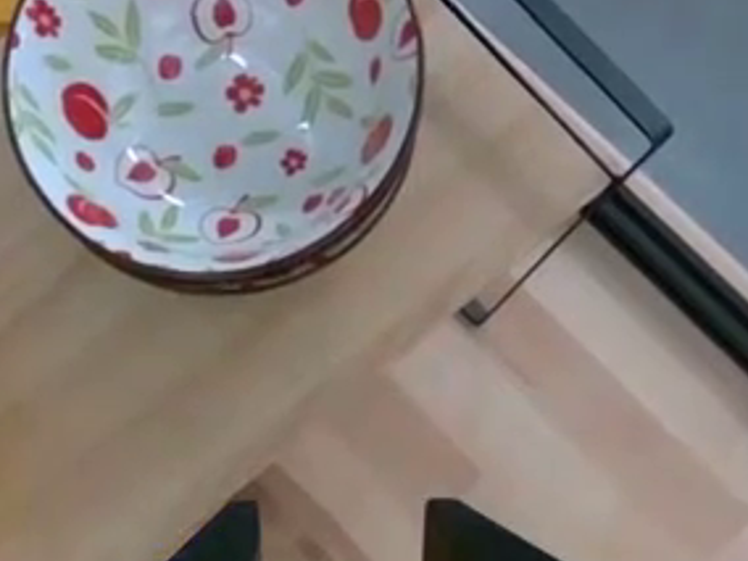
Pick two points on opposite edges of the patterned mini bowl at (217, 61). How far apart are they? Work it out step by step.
Actual size ~ 11.6 cm
Edge pixels: (6, 107), (420, 107)
Apparent size = 420 - 6 = 414 px
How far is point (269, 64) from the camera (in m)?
0.284
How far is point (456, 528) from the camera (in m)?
0.102
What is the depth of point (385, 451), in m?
0.450
